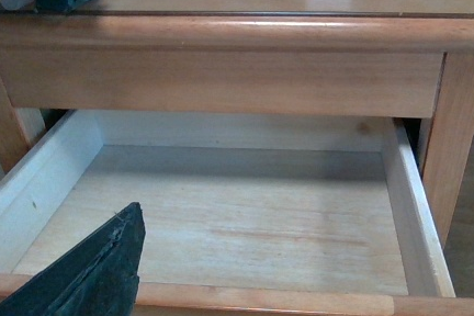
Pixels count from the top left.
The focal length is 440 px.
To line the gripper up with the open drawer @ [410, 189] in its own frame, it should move 10 cm right and 16 cm down.
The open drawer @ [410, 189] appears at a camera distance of 35 cm.
